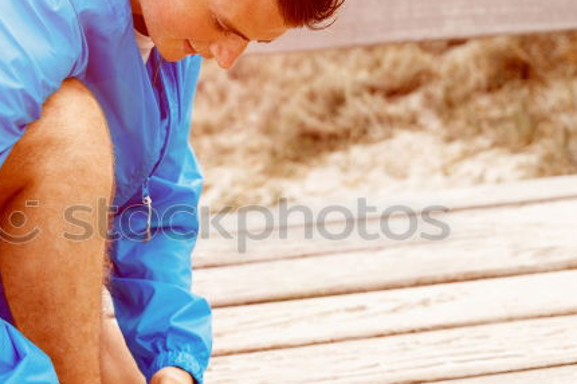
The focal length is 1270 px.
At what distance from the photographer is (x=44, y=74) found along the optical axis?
1533 millimetres

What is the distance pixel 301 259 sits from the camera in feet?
9.75

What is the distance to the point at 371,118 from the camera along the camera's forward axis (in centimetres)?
517

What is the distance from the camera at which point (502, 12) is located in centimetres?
363

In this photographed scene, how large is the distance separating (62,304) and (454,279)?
4.32 feet

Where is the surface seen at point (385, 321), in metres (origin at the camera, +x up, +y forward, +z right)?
(-0.26, 2.51, 0.19)

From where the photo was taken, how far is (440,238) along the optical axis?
3.08 metres

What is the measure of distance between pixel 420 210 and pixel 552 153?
0.96 m

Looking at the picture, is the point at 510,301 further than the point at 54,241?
Yes

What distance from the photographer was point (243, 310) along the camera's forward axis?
2643mm

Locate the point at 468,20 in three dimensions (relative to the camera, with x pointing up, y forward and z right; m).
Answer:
(0.48, 3.60, 0.50)

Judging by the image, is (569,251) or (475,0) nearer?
(569,251)

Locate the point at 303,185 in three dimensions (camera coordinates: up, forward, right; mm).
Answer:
(23, 4871, 58)

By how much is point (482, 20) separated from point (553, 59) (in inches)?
63.2

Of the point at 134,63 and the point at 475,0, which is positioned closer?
the point at 134,63

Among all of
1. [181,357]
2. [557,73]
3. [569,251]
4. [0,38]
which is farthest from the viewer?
[557,73]

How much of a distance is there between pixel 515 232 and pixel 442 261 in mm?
289

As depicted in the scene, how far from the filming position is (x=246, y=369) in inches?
90.6

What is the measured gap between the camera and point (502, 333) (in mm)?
2397

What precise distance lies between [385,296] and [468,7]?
1.21 m

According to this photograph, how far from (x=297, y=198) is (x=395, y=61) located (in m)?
1.17

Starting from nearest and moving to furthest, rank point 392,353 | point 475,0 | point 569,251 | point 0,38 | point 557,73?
1. point 0,38
2. point 392,353
3. point 569,251
4. point 475,0
5. point 557,73

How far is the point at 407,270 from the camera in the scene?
2816 mm
